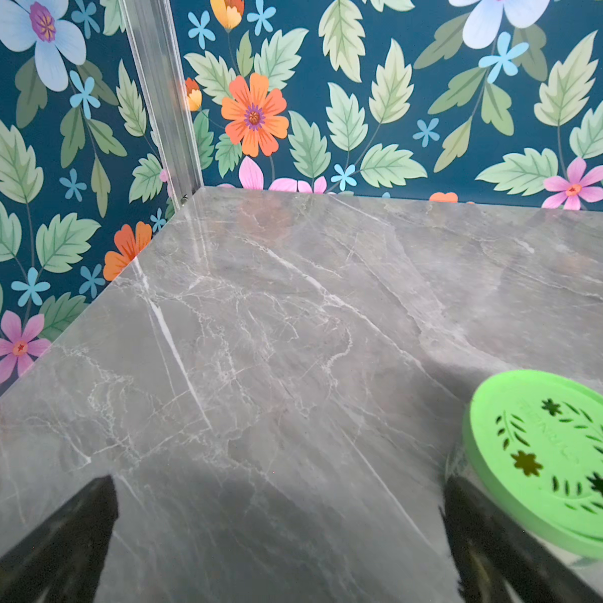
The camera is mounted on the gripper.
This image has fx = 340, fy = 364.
1. The round green lid near <570, 466> is how far from the camera? Reply in plain English.
Relative to the camera, the round green lid near <570, 466> sits at a depth of 128 mm.
2. How far left or right of the fingertips is the round green lid near <570, 466>? Reply in plain English.
Laterally, the round green lid near <570, 466> lies away from the gripper tips by 108 mm to the right.
